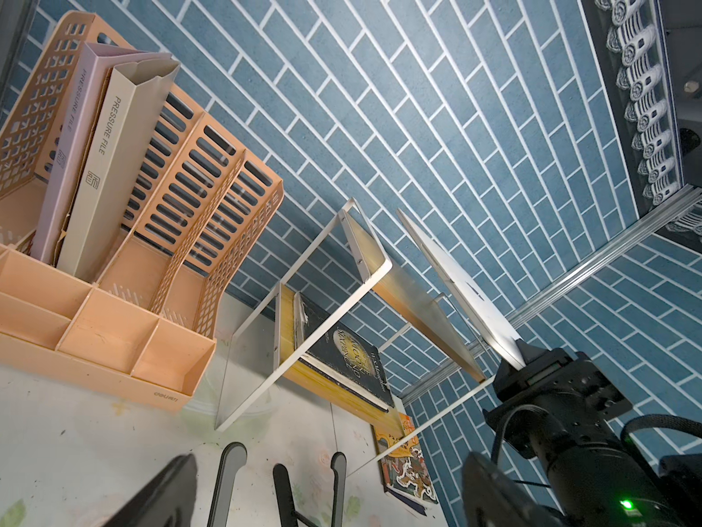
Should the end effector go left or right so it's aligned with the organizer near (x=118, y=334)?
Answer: left
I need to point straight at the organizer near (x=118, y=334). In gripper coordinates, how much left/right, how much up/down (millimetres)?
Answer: 278 left; 145 down
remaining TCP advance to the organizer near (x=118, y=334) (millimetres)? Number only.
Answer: 267
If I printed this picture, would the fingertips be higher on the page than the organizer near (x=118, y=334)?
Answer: no
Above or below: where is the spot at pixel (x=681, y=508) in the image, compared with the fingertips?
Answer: below
